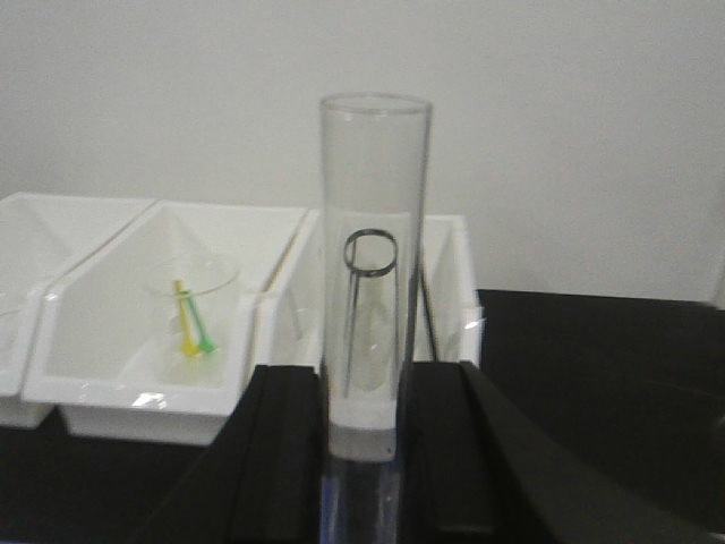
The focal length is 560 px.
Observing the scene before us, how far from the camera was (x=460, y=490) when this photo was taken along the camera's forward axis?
0.251 ft

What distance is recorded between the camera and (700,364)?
1.756 ft

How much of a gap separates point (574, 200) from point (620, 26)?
0.554 ft

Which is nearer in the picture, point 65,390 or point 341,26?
point 65,390

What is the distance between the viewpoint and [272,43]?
0.559 meters

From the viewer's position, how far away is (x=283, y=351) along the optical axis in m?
0.417

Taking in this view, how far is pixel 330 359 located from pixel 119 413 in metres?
0.371

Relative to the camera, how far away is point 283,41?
557 millimetres

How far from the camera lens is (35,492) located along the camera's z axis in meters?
0.390

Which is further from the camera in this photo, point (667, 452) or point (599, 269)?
point (599, 269)

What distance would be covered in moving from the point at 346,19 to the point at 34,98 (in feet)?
1.157

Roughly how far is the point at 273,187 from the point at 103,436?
303mm

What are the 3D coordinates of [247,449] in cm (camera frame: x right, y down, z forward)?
(-1.7, 2.8, 8.3)

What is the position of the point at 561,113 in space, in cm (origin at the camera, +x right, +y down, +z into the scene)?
(19.4, -14.2, 55.5)

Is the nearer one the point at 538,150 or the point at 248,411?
the point at 248,411

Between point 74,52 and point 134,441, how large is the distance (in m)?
0.407

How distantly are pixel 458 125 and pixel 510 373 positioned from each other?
9.84 inches

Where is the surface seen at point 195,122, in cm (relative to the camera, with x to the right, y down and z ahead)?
(-18.1, -14.5, 60.3)

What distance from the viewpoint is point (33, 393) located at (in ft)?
1.311

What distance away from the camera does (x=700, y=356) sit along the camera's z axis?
0.546 m

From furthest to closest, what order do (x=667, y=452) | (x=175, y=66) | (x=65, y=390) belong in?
(x=175, y=66), (x=667, y=452), (x=65, y=390)

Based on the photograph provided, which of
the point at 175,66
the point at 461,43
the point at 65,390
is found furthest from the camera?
the point at 175,66

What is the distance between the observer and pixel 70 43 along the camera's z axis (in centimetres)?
58.4
